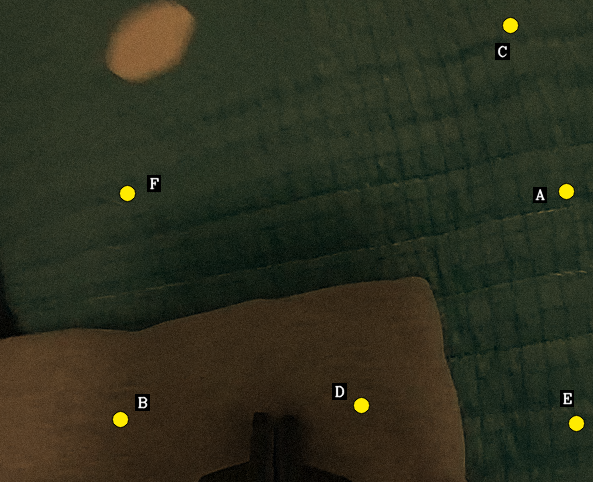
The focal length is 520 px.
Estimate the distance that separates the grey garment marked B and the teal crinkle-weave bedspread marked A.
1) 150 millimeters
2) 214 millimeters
1) 150 millimeters
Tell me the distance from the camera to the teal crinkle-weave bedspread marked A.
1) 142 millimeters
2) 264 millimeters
1) 142 millimeters
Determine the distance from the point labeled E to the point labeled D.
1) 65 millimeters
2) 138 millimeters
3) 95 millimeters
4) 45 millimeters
1) 65 millimeters
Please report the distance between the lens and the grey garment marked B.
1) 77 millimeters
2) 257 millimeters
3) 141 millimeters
3) 141 millimeters
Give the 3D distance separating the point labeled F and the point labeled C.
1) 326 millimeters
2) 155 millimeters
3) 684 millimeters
2) 155 millimeters
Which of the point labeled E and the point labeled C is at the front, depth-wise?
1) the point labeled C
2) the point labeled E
2) the point labeled E
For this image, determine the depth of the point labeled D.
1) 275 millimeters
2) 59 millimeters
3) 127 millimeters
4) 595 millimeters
3) 127 millimeters
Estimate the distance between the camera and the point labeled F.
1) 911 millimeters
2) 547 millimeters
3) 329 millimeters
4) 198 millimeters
4) 198 millimeters
